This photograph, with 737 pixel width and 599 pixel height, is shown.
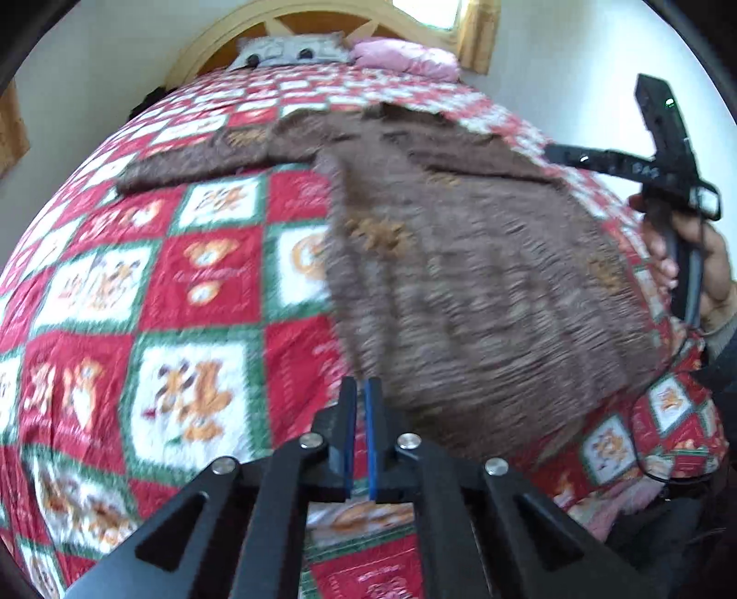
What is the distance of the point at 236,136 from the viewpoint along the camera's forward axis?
322 millimetres

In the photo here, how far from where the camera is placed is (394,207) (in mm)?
242

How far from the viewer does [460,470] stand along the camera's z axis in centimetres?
6.5

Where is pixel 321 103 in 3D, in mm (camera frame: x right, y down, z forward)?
(-73, -405, 428)

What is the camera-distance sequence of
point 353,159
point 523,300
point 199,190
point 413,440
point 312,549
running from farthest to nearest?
point 353,159 > point 199,190 > point 523,300 > point 312,549 > point 413,440

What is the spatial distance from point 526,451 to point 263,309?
0.616 feet

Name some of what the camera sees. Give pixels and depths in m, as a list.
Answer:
- sweater [461,277]: 0.197 m

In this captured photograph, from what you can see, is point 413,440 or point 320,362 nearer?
point 413,440

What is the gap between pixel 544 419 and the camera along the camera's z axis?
0.461 ft

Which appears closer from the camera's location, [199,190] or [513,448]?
[513,448]

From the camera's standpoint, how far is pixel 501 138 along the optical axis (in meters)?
0.42

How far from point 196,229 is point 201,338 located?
0.366 ft

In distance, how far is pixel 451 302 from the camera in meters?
0.18

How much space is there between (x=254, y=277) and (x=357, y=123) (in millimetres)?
335

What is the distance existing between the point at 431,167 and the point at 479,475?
1.088 feet

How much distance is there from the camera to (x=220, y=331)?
157 mm

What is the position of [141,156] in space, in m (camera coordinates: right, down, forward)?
(-0.351, -0.254, 0.297)

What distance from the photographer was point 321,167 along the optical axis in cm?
27.2
